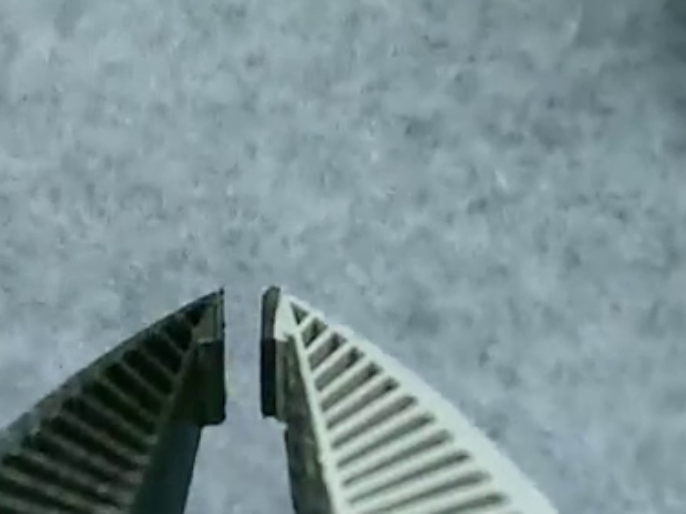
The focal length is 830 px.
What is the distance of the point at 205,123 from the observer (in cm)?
15.0

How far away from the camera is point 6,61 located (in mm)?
152

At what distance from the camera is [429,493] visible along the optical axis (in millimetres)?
90

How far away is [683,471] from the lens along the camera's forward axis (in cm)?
14.3

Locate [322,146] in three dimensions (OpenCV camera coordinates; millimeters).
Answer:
(-4, -20, 149)

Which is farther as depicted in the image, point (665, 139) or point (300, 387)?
point (665, 139)

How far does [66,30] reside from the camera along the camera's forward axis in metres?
0.15

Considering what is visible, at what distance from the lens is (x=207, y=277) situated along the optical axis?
148 mm

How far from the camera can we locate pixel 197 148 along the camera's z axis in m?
0.15

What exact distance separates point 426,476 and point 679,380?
0.228 ft

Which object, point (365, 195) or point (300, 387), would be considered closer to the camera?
point (300, 387)

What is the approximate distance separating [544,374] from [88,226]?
0.275 feet

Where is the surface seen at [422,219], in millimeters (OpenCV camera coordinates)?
(14, -7, 148)

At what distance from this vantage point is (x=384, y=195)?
0.15 metres

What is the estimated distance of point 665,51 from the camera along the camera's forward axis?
150mm

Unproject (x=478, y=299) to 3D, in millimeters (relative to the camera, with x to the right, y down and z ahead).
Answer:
(23, 7, 146)

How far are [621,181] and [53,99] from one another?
0.340ft

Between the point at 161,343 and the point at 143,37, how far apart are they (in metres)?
0.07

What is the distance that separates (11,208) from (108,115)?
0.082 feet

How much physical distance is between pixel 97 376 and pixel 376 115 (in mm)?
72

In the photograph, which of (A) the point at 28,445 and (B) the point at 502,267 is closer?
(A) the point at 28,445
